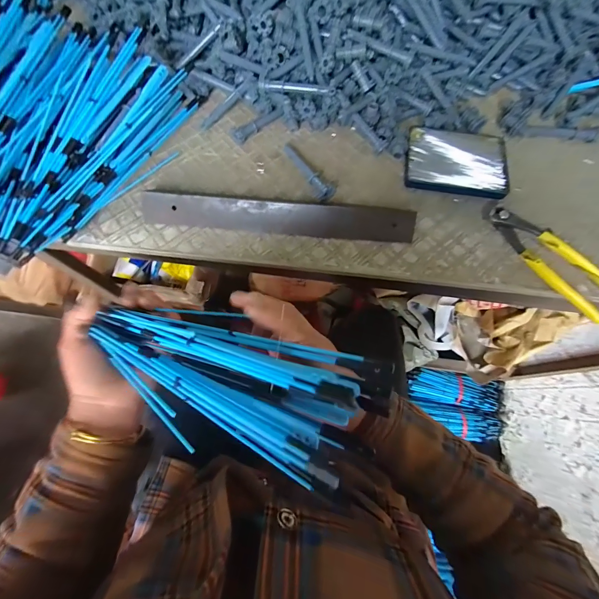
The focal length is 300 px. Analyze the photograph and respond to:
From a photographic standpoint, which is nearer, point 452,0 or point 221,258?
point 221,258

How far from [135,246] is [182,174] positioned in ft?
0.364

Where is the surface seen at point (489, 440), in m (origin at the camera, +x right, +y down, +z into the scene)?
(0.603, 0.448, 0.965)

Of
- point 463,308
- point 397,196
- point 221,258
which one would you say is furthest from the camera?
point 463,308

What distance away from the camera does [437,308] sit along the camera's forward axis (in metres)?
0.878

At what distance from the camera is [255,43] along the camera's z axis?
0.390 m

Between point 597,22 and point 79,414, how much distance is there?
0.823m

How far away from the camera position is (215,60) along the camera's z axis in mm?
399

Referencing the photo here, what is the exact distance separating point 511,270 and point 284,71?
38.2cm

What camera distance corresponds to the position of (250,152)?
400 millimetres

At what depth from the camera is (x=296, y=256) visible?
0.355 m

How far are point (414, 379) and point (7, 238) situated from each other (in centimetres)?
96.4

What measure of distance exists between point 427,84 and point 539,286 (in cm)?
30.6

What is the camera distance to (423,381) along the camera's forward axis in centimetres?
93.9

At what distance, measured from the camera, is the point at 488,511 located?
0.244 m

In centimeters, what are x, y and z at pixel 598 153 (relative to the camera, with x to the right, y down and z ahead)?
(40.3, -19.7, 41.0)

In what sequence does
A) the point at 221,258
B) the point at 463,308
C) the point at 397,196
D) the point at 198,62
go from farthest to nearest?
the point at 463,308 → the point at 198,62 → the point at 397,196 → the point at 221,258

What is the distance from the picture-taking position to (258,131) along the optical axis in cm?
40.8

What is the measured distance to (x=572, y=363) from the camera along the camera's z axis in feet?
2.506

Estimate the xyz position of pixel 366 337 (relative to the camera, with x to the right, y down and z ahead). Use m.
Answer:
(0.123, 0.070, 0.563)

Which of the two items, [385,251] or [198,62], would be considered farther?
[198,62]

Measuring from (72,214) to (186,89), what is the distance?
0.742 feet

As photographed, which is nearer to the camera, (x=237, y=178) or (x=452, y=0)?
(x=237, y=178)
